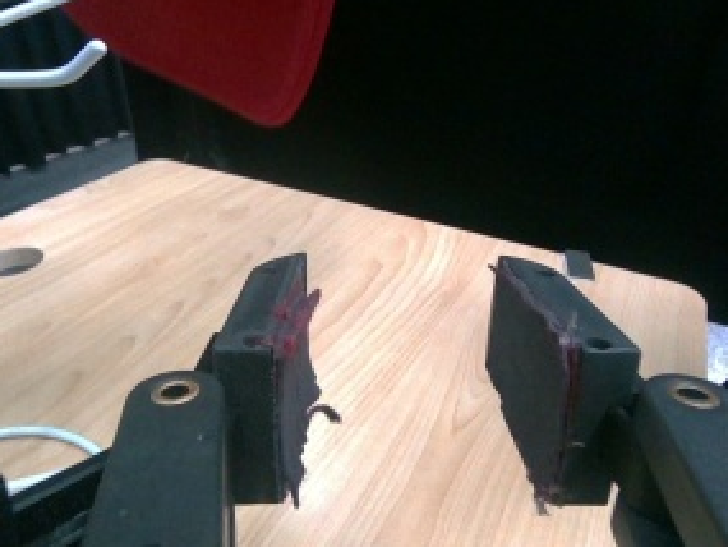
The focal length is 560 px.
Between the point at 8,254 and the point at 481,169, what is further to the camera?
the point at 481,169

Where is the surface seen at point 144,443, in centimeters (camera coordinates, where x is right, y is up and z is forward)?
(-2.4, -1.9, 6.1)

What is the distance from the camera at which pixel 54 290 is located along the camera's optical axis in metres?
0.422

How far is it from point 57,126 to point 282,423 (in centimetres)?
263.3

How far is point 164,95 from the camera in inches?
57.93

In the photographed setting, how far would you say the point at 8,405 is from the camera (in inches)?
12.42

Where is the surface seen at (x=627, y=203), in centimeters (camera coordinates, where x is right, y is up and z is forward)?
(54.9, 14.6, 117.3)

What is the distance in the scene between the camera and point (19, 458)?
0.282 m

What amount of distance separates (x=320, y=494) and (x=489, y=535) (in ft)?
0.271

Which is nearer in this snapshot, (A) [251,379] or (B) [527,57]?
(A) [251,379]

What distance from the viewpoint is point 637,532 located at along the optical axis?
69mm

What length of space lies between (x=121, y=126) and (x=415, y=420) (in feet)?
8.617

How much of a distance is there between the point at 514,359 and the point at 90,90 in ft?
8.832

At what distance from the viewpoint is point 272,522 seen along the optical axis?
259 mm

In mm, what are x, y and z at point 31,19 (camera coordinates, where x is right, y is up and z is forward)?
(-1264, 967, 2082)

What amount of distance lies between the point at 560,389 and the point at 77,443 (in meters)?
0.287

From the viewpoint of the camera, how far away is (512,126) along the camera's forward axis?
3.953 ft

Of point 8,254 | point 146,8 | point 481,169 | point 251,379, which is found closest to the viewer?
point 251,379

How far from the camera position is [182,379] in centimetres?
7.2

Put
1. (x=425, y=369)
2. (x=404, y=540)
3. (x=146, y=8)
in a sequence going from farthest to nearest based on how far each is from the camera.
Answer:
(x=425, y=369) > (x=404, y=540) > (x=146, y=8)

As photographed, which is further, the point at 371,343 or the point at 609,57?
the point at 609,57

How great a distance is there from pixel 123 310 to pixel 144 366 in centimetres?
7.1

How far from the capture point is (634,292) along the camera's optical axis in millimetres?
443
